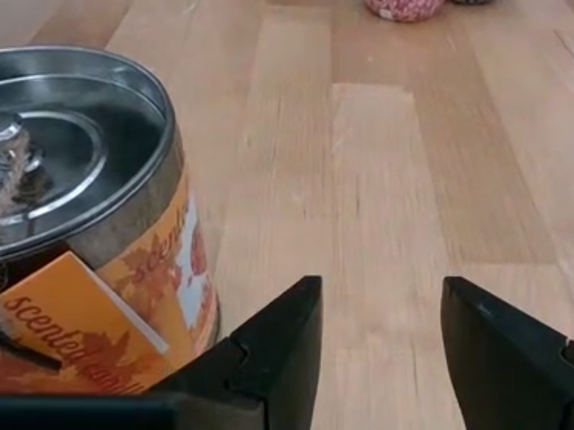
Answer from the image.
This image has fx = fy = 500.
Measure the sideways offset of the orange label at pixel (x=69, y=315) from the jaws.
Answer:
Left 6.2 centimeters
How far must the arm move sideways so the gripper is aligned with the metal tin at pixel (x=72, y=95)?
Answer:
Left 7.7 centimeters
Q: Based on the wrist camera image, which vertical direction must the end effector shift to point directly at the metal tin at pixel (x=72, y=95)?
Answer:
Up
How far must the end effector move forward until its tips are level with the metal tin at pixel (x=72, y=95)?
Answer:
Approx. 3.2 centimeters
